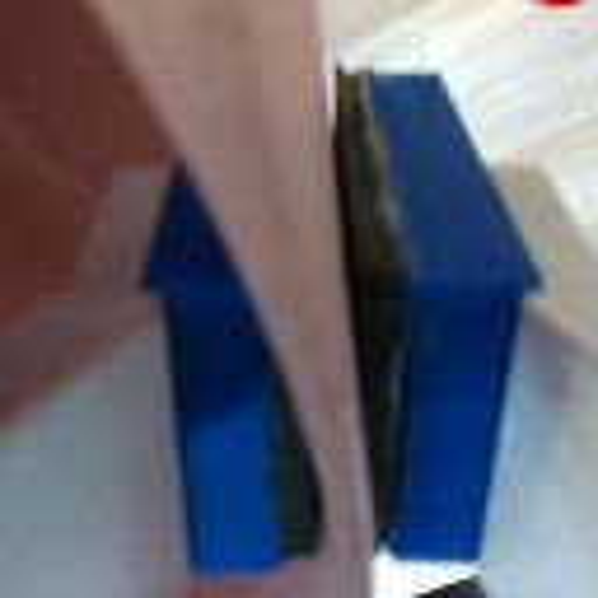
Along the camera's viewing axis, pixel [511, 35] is 0.394 metres out.
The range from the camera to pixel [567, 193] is 0.440 metres.
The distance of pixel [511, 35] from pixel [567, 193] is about 0.105 metres.
